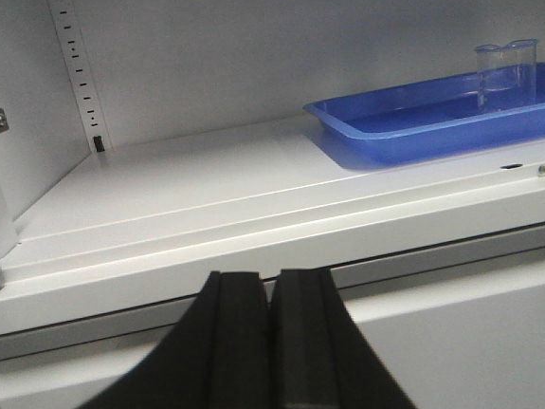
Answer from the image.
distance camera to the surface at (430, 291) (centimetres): 33.7
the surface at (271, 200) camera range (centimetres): 36.9
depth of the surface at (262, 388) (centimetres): 7.6
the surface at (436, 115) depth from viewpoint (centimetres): 55.1
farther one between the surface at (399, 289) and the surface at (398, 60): surface at (398, 60)
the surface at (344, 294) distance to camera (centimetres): 33.3
